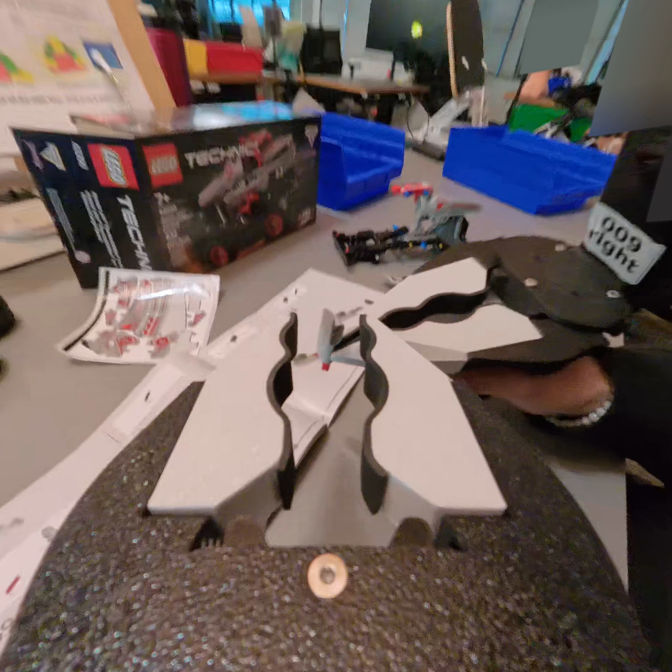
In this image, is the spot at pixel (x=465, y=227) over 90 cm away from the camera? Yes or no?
no
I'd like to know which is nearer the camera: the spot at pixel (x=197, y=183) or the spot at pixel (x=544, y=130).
the spot at pixel (x=197, y=183)
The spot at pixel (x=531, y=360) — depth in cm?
approx. 15 cm
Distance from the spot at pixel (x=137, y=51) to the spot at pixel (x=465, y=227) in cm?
approx. 44 cm
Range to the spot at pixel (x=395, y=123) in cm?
approx. 363 cm
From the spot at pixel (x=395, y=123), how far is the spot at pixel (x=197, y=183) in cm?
approx. 400 cm
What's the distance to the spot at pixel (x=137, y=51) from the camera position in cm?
approx. 38 cm
